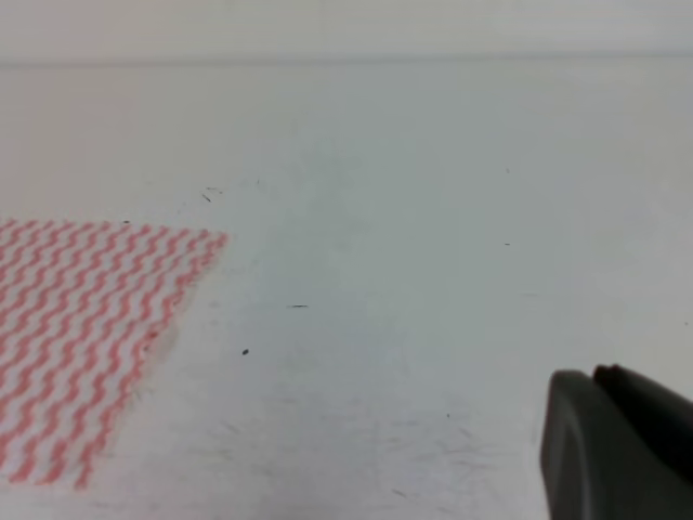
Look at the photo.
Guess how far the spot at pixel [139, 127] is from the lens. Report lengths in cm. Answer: 66.7 cm
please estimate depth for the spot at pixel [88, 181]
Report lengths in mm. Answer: 579 mm
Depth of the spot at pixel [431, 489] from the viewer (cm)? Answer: 31.8 cm
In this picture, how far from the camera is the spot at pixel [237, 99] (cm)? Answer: 71.3 cm
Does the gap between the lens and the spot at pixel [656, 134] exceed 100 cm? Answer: No
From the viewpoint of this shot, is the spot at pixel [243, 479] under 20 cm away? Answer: No
